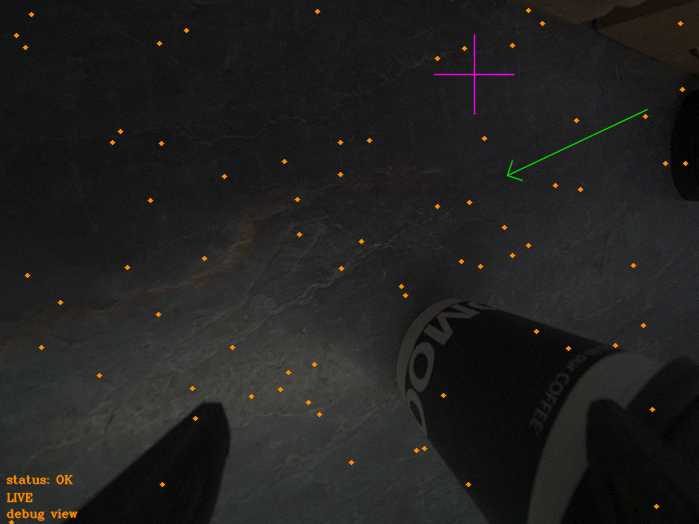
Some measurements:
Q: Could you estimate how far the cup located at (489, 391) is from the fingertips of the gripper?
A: 56 millimetres away.
